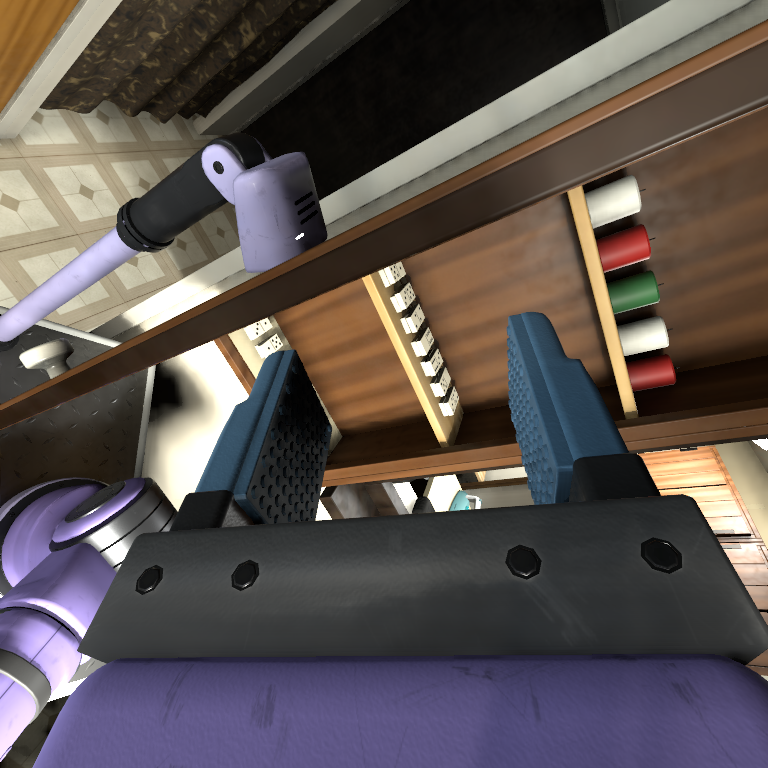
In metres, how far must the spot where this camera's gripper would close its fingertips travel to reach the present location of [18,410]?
0.28

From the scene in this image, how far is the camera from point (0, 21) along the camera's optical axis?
1.05 meters

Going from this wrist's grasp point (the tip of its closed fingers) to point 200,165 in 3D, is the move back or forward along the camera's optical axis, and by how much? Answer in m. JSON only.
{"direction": "forward", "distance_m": 0.214}

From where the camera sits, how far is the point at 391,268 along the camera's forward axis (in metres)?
0.54

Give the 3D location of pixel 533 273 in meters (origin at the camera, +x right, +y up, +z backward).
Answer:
(0.203, 0.150, -0.552)

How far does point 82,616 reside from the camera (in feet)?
1.31

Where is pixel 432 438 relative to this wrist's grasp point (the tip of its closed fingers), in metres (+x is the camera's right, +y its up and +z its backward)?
(0.073, -0.093, -0.548)

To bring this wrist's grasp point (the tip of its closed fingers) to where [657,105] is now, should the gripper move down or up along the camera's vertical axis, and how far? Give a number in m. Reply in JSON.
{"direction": "up", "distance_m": 0.060}

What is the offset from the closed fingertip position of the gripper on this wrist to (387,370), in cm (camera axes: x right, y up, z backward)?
(-0.2, 2.2, -58.3)

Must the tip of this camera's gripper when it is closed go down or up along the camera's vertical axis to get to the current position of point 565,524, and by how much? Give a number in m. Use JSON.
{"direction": "down", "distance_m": 0.022}

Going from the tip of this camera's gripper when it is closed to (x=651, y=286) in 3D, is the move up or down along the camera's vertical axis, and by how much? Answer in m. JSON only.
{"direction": "up", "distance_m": 0.110}

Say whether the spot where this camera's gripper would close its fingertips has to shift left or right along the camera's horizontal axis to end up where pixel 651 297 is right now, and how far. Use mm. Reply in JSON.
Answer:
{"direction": "right", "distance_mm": 302}

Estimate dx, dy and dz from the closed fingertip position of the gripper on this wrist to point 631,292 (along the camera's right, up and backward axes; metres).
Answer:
(0.282, 0.106, -0.345)

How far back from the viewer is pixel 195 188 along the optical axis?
14.14 inches

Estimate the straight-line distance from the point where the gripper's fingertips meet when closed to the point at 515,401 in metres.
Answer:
0.03

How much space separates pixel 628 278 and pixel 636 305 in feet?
0.11

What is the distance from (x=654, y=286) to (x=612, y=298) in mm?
43

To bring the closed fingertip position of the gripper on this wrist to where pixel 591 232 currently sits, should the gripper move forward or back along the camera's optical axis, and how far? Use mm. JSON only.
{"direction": "forward", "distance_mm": 282}

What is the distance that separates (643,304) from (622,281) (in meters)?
0.04

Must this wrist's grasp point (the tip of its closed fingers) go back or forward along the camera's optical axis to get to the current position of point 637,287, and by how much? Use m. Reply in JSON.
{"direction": "forward", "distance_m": 0.342}
